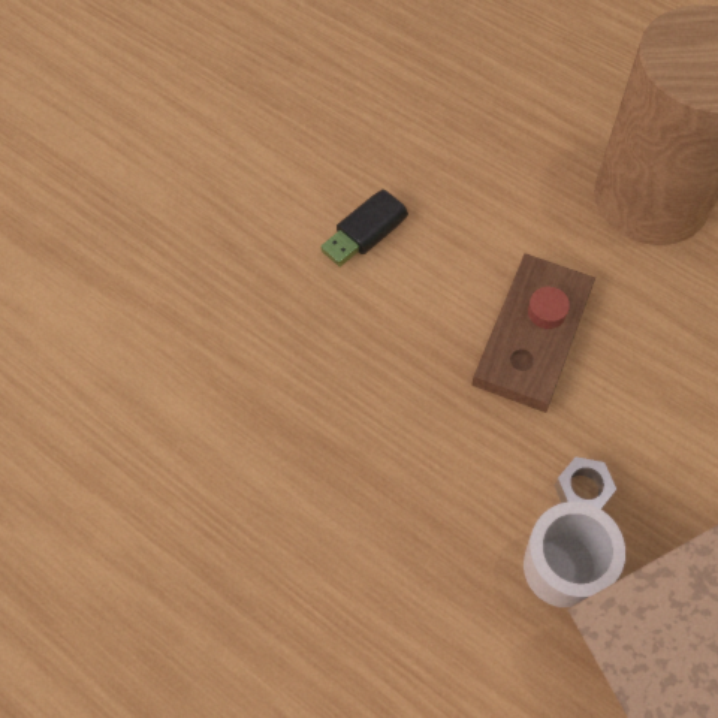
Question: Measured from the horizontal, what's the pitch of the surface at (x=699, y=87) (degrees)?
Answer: 0

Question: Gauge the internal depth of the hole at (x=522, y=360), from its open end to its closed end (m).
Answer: 0.004

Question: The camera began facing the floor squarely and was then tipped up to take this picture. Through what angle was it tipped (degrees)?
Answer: 26

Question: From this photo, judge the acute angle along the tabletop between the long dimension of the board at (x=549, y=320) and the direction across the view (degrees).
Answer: 66

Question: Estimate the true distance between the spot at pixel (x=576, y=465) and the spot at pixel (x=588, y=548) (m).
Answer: 0.031

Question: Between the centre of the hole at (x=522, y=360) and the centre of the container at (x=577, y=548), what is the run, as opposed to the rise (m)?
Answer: 0.082

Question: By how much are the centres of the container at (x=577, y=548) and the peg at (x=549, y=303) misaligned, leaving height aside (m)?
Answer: 0.103

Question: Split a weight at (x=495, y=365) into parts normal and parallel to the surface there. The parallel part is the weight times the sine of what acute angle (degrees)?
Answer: 0

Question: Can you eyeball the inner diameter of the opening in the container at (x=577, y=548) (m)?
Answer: 0.024

